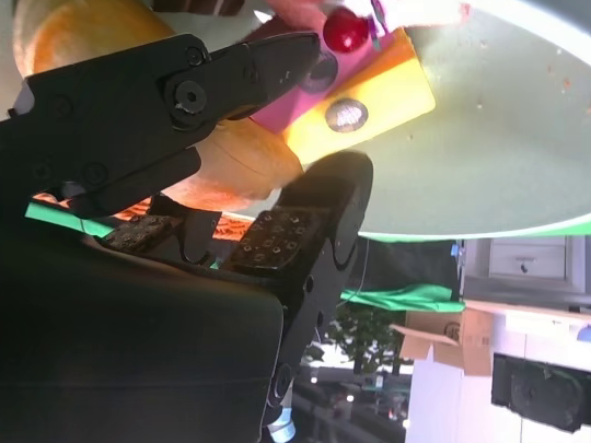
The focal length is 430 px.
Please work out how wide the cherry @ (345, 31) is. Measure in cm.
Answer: 1.3 centimetres.
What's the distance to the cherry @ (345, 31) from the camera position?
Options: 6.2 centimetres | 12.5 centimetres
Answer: 12.5 centimetres
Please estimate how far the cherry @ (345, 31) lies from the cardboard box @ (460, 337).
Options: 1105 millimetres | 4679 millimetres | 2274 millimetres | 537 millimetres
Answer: 2274 millimetres
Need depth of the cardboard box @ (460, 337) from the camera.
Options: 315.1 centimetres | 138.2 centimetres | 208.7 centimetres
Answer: 208.7 centimetres
